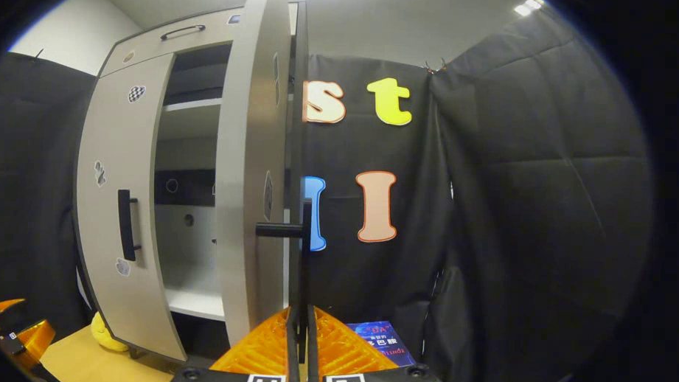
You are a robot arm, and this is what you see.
**Camera distance of the spot at <146, 142>? Roughly is fine. Use a full sentence.**
In camera coordinates, the spot at <146, 142> has a depth of 125 mm.

**Taking depth into account, what's the distance between the spot at <366, 127> and the spot at <431, 151>? Roughly is fine. Use a full sentence.**
The spot at <431, 151> lies at a distance from the spot at <366, 127> of about 185 mm.

**In this picture, how far from the camera is the spot at <431, 151>? Roughly is fine. Use a full sentence.**
In camera coordinates, the spot at <431, 151> has a depth of 582 mm.

**Say how far the spot at <350, 214> is from the spot at <155, 103>. Roughly is fine. Use a full sentence.**
In the real scene, the spot at <350, 214> and the spot at <155, 103> are separated by 462 mm, point to point.

